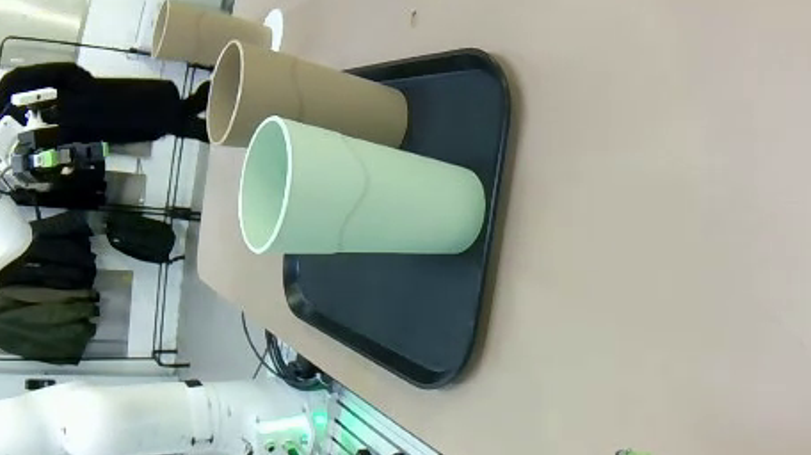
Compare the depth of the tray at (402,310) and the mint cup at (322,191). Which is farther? Farther: the tray
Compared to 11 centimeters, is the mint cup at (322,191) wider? no
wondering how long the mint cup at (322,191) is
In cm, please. About 17.0 centimeters.
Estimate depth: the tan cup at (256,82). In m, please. I'd say 0.458 meters.
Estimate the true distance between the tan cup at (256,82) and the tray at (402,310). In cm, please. Around 22.3 centimeters, point to point.
